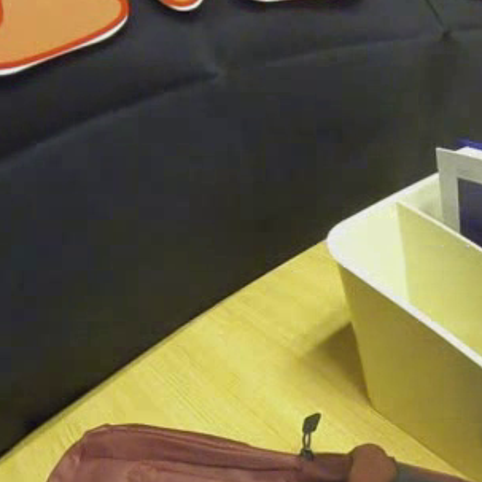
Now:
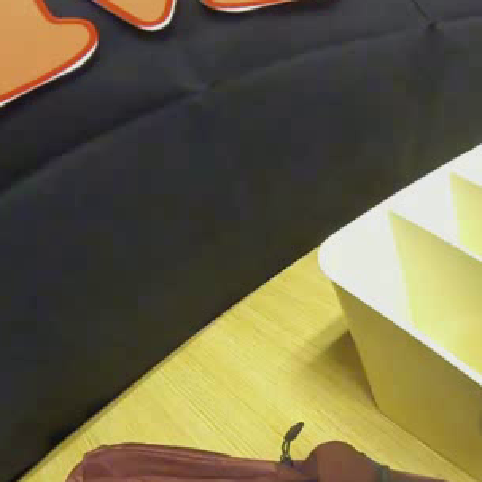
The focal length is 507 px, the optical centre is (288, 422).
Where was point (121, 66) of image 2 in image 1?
[147, 42]
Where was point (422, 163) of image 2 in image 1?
[425, 166]
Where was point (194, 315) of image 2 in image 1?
[187, 304]
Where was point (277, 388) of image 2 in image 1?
[267, 382]
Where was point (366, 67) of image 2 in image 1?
[380, 69]
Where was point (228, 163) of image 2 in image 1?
[237, 150]
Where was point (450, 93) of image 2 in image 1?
[458, 101]
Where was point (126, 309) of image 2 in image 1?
[120, 291]
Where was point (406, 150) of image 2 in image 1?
[410, 154]
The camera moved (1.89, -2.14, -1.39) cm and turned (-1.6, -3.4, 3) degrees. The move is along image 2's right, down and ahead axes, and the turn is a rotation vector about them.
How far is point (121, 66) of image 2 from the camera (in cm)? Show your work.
Match in image 1: (147, 42)
Lens distortion: too large to triangulate
Depth by eye ≈ 28.5 cm
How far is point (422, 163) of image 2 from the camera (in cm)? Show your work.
Match in image 1: (425, 166)
Lens distortion: too large to triangulate
Depth by eye ≈ 62.7 cm
